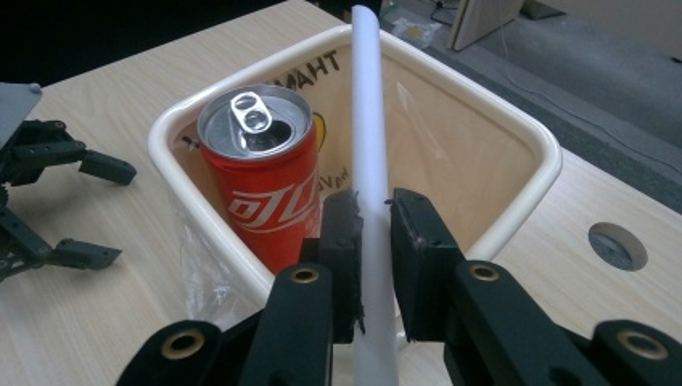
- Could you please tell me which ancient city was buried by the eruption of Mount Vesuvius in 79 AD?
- Pompeii was buried by that eruption, along with nearby towns such as Herculaneum.
- Check if point x=592, y=47 is closer to camera than the can at x=261, y=179. Format: JSON
- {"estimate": false}
- Quick one: depth of the tube at x=367, y=113, in centimeters? Format: JSON
- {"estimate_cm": 12.7}
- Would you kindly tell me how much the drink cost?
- Sorry, the photo can't tell me that.
- distance the can at x=261, y=179 and point x=439, y=139
Measure in centimeters. Format: JSON
- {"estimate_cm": 12.6}
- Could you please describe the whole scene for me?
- A black gripper holds a slender white stick-like object over a cream-coloured bin on a light wooden table. Inside the bin is an opened red drink can, and part of another black mechanical device is visible on the left. Beyond the table there is a grey floor with a thin cable on it.
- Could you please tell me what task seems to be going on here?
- The gripper seems to be placing a white stick-like object into a bin, or taking it out.
